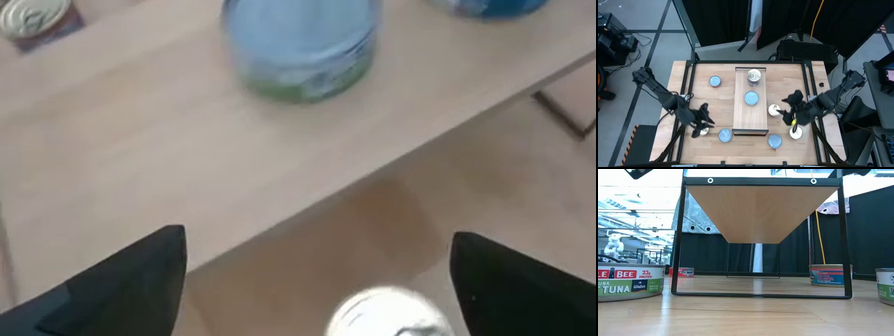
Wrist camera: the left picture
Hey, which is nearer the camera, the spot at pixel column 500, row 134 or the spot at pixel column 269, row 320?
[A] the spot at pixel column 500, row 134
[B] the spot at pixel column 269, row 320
[B]
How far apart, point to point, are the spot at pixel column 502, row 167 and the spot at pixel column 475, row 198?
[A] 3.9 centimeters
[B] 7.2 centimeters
[A]
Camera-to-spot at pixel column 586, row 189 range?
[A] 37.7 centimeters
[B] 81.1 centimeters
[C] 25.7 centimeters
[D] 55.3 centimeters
[A]
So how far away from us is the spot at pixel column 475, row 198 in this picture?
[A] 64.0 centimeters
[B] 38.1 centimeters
[B]
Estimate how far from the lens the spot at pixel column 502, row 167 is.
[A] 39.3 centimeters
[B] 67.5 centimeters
[A]
